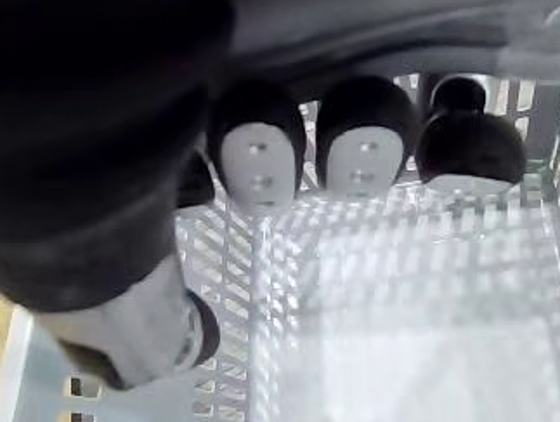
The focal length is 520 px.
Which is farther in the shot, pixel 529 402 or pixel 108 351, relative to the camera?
pixel 529 402

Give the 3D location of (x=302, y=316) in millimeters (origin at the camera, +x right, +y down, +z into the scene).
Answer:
(16, 75, 372)

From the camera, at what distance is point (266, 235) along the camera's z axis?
0.393 metres

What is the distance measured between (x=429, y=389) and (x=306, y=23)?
0.312 meters

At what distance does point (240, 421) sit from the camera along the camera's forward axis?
1.094 ft

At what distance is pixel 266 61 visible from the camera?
83 mm

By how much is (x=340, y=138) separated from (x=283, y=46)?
0.058 ft

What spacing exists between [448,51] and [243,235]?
0.293m

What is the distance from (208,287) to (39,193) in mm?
264

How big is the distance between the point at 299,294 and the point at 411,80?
0.938 ft

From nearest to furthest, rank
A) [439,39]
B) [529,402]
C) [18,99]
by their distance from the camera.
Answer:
[18,99] < [439,39] < [529,402]

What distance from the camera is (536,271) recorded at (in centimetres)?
35.2

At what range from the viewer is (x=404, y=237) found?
1.265 ft

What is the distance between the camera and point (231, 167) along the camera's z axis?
0.089 metres

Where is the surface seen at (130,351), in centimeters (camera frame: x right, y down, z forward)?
(-2.6, 2.4, 9.0)

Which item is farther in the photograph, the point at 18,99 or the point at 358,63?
the point at 358,63

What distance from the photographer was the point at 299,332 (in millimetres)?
367

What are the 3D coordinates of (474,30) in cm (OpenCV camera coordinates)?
(2.8, -2.6, 7.7)

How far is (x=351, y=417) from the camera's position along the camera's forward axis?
13.54 inches

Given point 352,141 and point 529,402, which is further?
point 529,402

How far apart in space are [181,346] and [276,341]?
272mm

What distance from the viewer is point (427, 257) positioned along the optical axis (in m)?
0.376

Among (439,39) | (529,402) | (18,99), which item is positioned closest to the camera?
(18,99)
